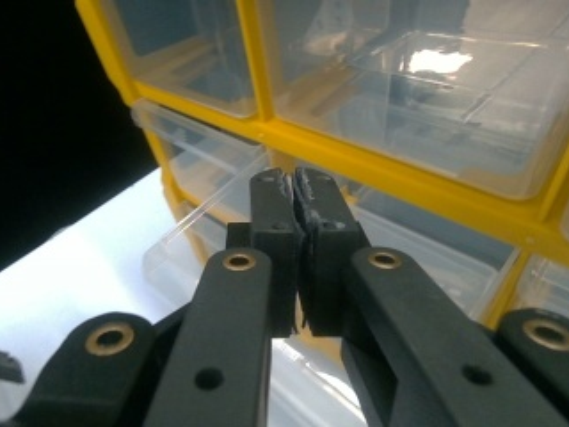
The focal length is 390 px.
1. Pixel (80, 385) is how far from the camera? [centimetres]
4.9 centimeters
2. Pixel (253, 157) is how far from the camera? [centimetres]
20.0 centimeters
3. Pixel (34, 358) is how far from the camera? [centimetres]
35.7 centimeters
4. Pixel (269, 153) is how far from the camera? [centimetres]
20.0 centimeters
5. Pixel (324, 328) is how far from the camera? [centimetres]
8.7 centimeters
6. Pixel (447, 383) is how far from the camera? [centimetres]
5.0 centimeters
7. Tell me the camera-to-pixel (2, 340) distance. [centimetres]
37.6 centimeters
